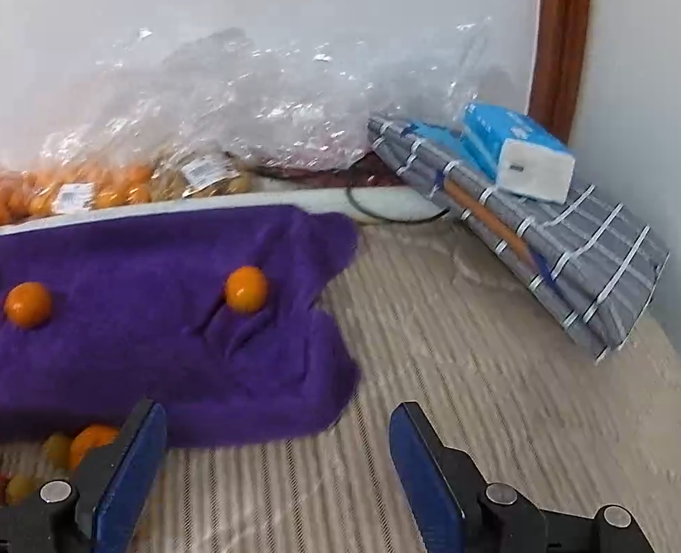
(1) Of the blue-white box seen at column 518, row 153 and pixel column 630, row 208, which has the smaller depth?
Solution: The blue-white box seen at column 518, row 153.
(2) Which of the two, pixel column 106, row 217 or the purple towel seen at column 144, row 340, is further from the camera?
Solution: Pixel column 106, row 217.
(3) distance camera pixel column 193, row 88
Solution: 43.8 cm.
(4) how far away is the purple towel seen at column 144, row 340 from the blue-white box seen at column 518, row 153
Solution: 37.9 cm.
(5) Pixel column 43, row 413 — depth?
Solution: 20.7 cm.
(6) What's the depth to pixel column 464, row 223?
Solution: 43.5 cm.
(7) What's the distance to pixel column 16, row 477 from the camera position?
Solution: 18.0 cm.
